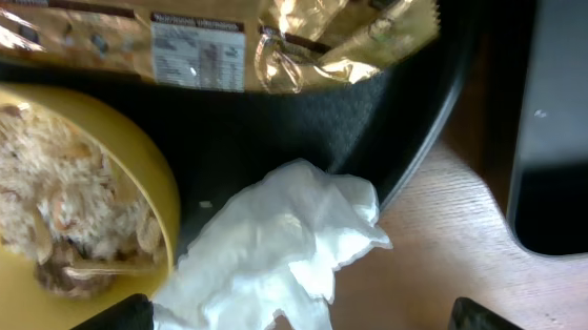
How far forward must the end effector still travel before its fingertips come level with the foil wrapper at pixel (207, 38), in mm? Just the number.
51
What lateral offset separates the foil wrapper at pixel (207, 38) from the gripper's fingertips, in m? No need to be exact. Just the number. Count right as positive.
-0.03
